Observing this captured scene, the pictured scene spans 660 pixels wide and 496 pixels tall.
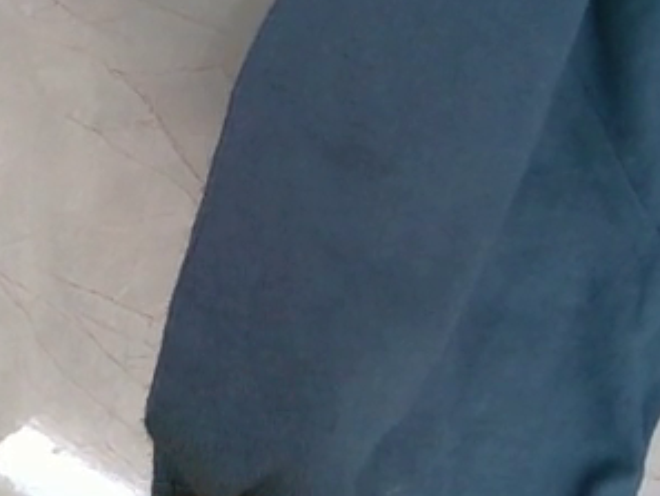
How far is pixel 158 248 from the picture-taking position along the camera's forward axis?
0.208 metres

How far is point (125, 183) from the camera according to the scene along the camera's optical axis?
0.205 m

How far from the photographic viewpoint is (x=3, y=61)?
19.5 cm

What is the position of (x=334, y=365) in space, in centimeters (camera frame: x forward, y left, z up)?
(12.5, 0.0, -1.7)

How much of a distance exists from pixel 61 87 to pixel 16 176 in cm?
2.4

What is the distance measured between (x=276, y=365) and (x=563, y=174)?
122mm

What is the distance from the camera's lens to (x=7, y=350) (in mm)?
204

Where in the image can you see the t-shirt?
(514,134)

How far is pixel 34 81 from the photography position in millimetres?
197

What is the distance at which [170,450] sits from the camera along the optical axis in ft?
0.334

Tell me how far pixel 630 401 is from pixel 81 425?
136mm

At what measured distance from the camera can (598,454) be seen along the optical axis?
0.760 feet

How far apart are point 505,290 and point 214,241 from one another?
116 mm

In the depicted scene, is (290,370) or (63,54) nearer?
(290,370)

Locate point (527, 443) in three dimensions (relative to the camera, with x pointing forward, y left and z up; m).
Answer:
(0.227, -0.048, -0.049)

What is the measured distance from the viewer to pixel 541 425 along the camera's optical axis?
0.227 meters

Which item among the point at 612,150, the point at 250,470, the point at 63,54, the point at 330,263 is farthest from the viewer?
the point at 612,150

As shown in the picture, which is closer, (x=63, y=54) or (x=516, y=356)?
(x=63, y=54)
